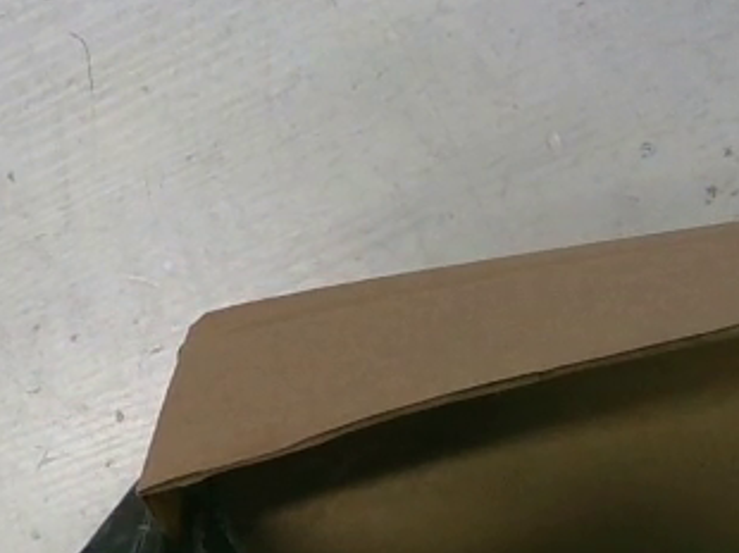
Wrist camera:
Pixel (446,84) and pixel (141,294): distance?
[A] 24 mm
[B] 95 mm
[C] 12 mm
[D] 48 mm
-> [B]
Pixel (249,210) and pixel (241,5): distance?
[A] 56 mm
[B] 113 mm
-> [A]
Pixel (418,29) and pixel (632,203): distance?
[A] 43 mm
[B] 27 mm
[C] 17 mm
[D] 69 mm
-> [D]
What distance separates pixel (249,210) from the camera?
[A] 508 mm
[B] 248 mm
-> [B]
